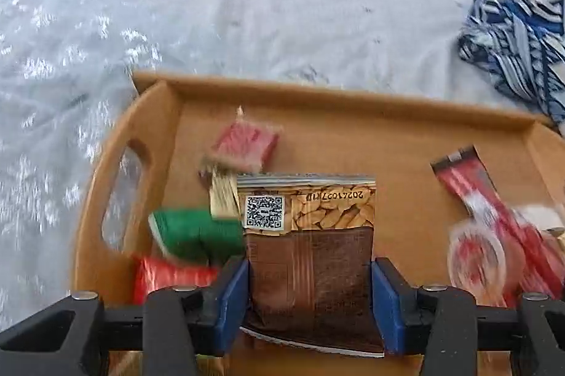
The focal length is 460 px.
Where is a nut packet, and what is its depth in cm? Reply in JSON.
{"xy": [310, 255], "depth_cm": 15.4}
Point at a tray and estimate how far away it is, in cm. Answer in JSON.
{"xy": [549, 163], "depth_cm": 35.9}
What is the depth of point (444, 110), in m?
0.38
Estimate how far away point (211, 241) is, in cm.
23.0
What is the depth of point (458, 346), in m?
0.07
